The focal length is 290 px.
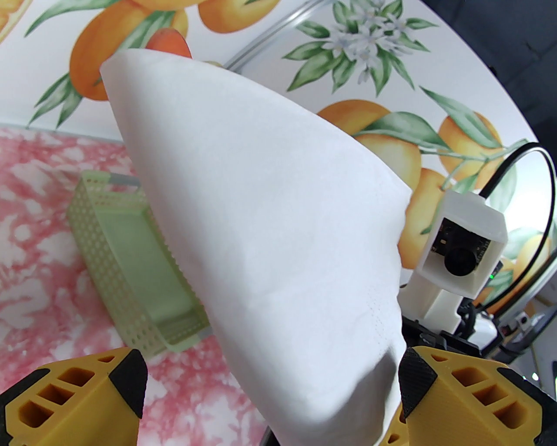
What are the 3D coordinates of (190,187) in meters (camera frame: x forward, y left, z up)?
(0.071, 0.020, 0.009)

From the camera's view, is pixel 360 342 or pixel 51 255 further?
pixel 51 255

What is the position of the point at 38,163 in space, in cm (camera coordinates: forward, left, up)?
(37.3, 40.5, 10.6)

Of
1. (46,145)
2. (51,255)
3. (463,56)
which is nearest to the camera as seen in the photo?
(51,255)

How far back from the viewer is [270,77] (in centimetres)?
72.0

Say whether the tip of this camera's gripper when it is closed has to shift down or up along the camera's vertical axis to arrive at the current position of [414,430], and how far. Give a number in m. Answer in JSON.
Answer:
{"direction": "down", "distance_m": 0.025}

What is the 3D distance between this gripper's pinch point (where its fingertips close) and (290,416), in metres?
0.024

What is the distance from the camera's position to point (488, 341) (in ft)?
1.125

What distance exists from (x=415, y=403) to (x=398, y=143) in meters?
0.685

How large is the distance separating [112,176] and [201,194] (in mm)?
428

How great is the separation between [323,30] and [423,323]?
782 mm

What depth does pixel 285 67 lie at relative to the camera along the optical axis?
707 mm

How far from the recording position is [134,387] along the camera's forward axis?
0.265ft

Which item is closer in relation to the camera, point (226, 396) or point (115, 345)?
point (115, 345)

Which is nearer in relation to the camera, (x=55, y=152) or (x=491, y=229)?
(x=491, y=229)

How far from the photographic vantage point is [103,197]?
43.8 centimetres

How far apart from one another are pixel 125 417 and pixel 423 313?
176mm

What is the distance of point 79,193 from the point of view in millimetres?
359

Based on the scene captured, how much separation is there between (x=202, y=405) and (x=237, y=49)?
81.4 centimetres

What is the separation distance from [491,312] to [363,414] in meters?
0.810

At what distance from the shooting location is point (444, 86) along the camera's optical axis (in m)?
0.598

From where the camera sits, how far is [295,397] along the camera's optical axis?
73 mm

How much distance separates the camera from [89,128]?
0.564 m

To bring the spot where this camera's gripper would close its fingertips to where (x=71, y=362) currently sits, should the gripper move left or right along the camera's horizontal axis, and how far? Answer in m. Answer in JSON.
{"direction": "left", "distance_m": 0.059}

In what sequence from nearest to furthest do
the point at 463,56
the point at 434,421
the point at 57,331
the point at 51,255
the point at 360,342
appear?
the point at 434,421, the point at 360,342, the point at 57,331, the point at 51,255, the point at 463,56

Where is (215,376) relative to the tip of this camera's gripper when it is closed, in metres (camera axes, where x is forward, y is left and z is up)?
(0.349, 0.088, -0.211)

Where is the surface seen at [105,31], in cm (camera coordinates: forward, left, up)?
(37.2, 30.2, 35.0)
